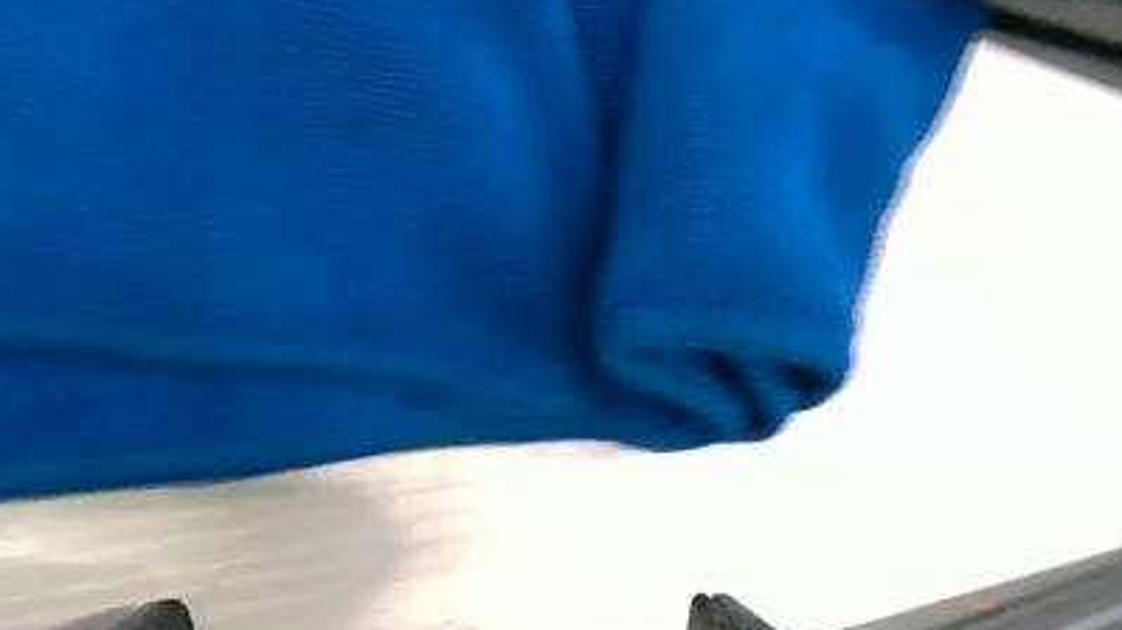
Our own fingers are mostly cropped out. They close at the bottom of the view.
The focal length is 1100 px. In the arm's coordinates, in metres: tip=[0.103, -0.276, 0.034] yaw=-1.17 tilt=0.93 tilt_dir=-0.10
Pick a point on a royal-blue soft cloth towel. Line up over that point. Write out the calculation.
Royal-blue soft cloth towel: pixel (74, 125)
Where the gripper would land: (351, 592)
Gap right in the image: about -0.044 m
Gap up in the image: about 0.062 m
Image right, in the arm's axes = (cos(yaw), sin(yaw)) = (cos(-1.17), sin(-1.17)) = (0.390, -0.921)
Image up, in the arm's axes = (-sin(yaw), cos(yaw)) = (0.921, 0.390)
Move = gap right * image right + gap up * image up = -0.044 * (0.390, -0.921) + 0.062 * (0.921, 0.390) = (0.040, 0.065) m
Goal = tip + move = (0.103, -0.276) + (0.040, 0.065) = (0.143, -0.211) m
Distance to move = sqrt(0.040^2 + 0.065^2) = 0.076 m
Lined up before moving (within 0.02 m)? 0.076 >= 0.02, so no
